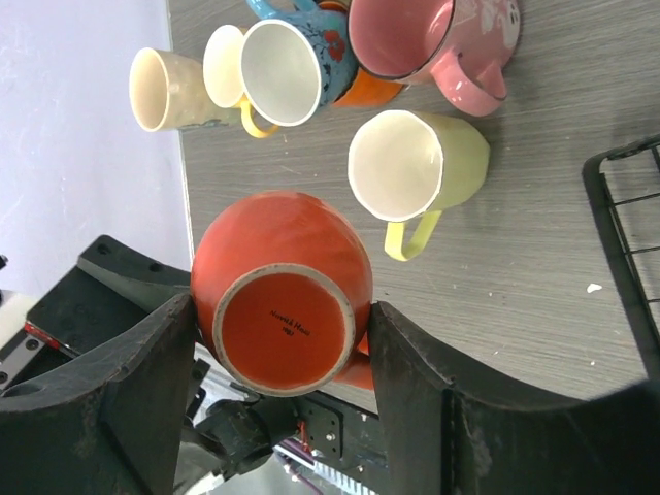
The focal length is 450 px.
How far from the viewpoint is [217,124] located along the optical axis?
1.853ft

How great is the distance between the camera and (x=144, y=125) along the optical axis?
0.518 meters

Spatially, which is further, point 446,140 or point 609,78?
point 609,78

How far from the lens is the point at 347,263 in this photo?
0.132 meters

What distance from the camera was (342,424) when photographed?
57.5cm

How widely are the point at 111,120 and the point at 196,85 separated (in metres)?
0.295

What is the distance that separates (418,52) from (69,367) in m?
0.376

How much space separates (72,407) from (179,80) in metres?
0.487

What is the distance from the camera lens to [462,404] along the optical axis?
2.64 inches

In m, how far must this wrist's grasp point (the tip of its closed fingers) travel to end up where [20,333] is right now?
0.151

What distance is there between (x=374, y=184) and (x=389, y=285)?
0.169 metres

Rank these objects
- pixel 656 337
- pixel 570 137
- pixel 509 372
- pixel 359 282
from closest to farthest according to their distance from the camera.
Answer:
pixel 359 282 → pixel 656 337 → pixel 570 137 → pixel 509 372

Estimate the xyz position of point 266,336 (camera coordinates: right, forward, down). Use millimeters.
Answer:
(-18, 126, 25)

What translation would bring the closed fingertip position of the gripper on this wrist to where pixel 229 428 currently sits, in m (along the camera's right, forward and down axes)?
(-0.108, 0.389, 0.203)

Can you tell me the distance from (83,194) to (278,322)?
0.681m

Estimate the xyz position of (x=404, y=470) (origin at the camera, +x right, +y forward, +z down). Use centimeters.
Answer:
(1.6, 9.8, 4.9)

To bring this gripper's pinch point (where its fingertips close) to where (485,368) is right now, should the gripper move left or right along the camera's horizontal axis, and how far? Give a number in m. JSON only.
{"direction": "right", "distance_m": 0.046}

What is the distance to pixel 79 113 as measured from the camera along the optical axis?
66.7 cm

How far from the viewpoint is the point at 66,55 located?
644mm

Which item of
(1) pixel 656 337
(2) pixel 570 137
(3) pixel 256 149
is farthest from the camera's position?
(3) pixel 256 149

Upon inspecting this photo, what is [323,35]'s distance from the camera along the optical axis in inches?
13.15

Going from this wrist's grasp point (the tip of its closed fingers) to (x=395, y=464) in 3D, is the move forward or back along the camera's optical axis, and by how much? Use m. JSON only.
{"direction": "back", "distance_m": 0.042}

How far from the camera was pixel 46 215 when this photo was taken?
643mm

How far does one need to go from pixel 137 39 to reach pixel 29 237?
1.218 ft

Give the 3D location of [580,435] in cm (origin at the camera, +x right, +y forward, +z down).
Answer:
(2.5, 4.6, 1.9)

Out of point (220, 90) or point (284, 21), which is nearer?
point (284, 21)

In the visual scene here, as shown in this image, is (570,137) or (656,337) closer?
(656,337)
